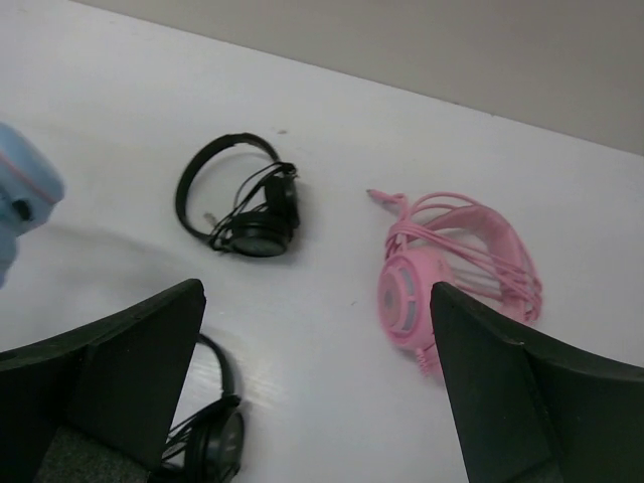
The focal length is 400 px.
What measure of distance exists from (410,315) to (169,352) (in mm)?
282

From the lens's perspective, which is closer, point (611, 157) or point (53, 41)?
point (611, 157)

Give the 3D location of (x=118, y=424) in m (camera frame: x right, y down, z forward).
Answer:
(-0.049, 0.043, 0.090)

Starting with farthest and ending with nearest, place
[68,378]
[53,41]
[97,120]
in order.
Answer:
[53,41] > [97,120] > [68,378]

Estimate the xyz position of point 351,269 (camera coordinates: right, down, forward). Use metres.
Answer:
(0.025, 0.037, 0.480)

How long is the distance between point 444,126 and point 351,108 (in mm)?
140

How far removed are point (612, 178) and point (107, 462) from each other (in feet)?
2.181

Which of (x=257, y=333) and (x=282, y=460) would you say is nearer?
(x=282, y=460)

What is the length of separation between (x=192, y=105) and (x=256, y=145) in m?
0.146

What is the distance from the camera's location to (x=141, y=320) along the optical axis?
0.101m

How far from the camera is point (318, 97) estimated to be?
1.970ft

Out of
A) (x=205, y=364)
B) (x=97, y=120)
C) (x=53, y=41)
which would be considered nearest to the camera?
(x=205, y=364)

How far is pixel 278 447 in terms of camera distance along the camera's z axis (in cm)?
39.3

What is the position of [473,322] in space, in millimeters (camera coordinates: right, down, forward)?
(38, 22, 104)

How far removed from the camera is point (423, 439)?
1.317 feet

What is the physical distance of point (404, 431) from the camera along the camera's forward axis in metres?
0.404

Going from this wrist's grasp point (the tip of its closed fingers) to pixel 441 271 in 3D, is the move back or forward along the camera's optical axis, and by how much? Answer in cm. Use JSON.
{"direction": "forward", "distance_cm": 21.9}

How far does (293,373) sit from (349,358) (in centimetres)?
6.3

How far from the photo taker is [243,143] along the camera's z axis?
55.7 cm

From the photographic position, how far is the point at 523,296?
0.421 metres

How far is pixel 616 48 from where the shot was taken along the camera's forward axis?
0.458 metres

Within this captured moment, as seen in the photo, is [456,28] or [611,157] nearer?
[456,28]

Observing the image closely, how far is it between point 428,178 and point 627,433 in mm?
510

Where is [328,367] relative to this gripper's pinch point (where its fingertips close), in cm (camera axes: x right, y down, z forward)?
(0.3, 12.1, 27.9)

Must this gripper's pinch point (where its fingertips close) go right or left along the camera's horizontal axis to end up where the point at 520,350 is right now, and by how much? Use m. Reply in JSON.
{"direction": "right", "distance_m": 0.045}

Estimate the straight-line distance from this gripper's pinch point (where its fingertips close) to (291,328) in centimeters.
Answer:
31.0

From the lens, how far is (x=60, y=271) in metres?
0.464
